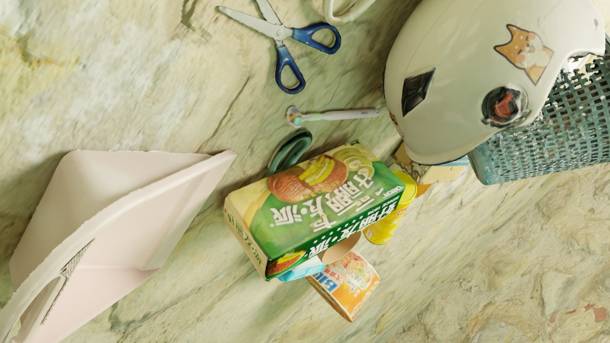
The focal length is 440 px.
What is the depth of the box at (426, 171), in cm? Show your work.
Edges: (395, 152), (468, 168)
True size ≈ 14.9 cm
Apparent size = √((468 - 395)² + (168 - 152)²) = 75 px
Distance = focal length × true size / apparent size = 440 × 14.9 / 75 = 87.4 cm
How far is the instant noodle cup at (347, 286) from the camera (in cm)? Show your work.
Edges: (307, 276), (352, 322)
True size ≈ 14.3 cm
Apparent size = √((352 - 307)² + (322 - 276)²) = 64 px
Distance = focal length × true size / apparent size = 440 × 14.3 / 64 = 98.3 cm
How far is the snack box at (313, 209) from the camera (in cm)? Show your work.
Edges: (240, 244), (385, 164)
True size ≈ 23.4 cm
Apparent size = √((385 - 240)² + (244 - 164)²) = 166 px
Distance = focal length × true size / apparent size = 440 × 23.4 / 166 = 62.0 cm
